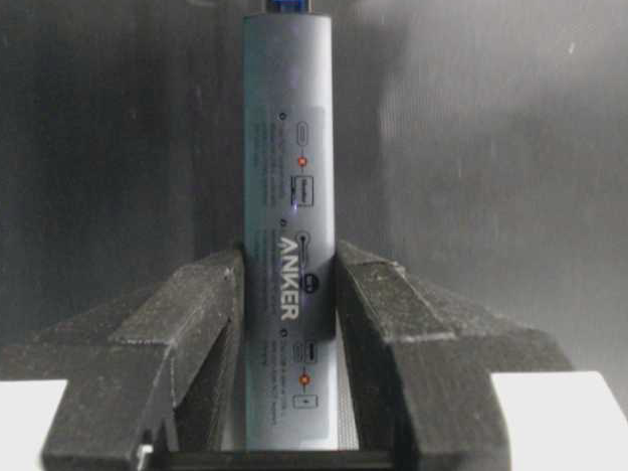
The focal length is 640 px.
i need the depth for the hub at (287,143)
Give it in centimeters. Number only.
14.9
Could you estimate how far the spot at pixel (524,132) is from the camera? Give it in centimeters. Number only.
16.5
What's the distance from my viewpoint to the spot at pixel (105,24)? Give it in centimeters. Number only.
15.7
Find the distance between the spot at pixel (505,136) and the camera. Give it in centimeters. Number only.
16.5
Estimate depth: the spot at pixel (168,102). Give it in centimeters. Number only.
15.9
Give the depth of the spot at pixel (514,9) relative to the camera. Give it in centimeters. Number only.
16.4
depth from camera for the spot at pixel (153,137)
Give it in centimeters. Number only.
15.9
